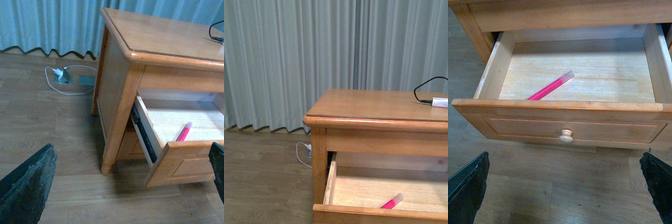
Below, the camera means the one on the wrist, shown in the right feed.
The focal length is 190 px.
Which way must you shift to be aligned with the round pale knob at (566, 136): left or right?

right

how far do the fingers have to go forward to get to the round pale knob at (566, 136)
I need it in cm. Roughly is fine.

17

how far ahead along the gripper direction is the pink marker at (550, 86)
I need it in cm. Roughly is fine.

30

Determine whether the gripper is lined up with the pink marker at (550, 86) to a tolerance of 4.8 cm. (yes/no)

No

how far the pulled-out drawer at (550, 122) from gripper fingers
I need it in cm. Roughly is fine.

20

